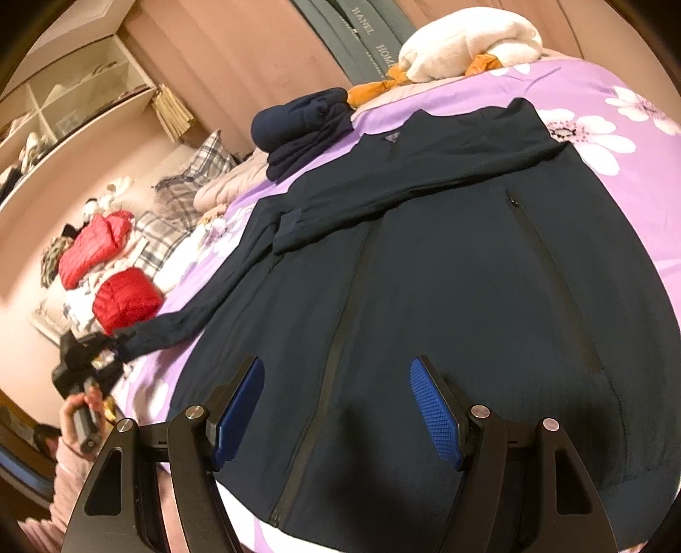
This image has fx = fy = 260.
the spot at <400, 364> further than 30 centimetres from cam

No.

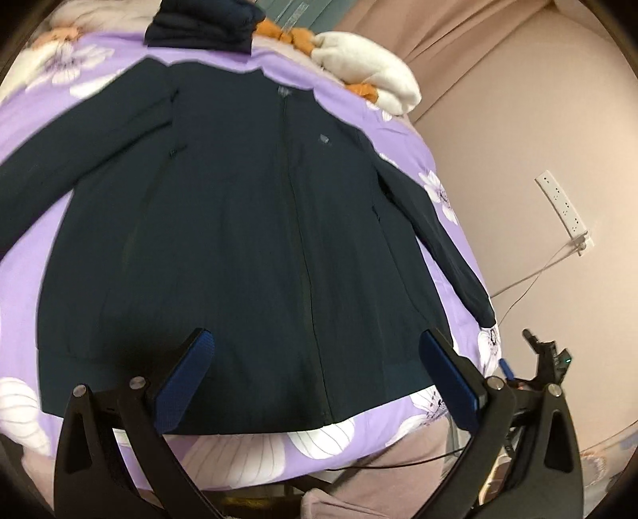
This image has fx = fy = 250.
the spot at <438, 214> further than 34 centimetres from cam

Yes.

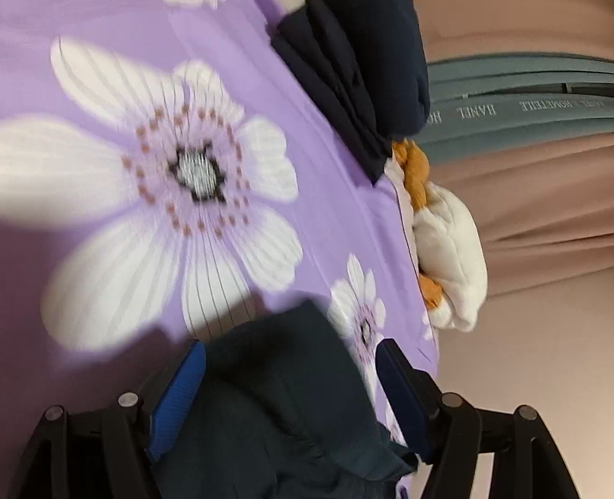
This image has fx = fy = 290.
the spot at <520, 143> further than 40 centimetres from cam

Yes.

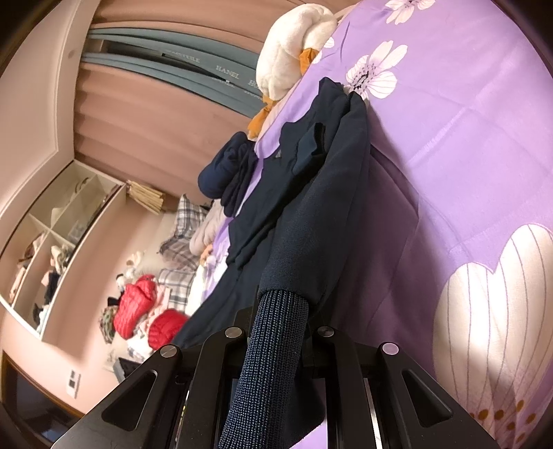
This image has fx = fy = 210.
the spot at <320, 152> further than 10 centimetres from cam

Yes.

